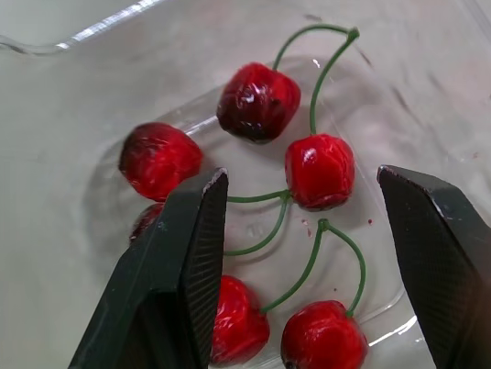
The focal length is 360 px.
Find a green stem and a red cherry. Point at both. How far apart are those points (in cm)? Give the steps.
Green stem: pixel (311, 111), depth ≈ 15.6 cm
Red cherry: pixel (260, 98), depth ≈ 13.9 cm
Gap in the image plane ≈ 2.2 cm
Depth gap = 15.6 − 13.9 = 1.7 cm
Straight-line distance = √(gap in the image plane² + depth gap²) = √(2.2² + 1.7²) = 2.8 cm
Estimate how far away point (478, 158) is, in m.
0.14
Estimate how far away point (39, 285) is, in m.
0.16
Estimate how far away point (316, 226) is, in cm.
15.2
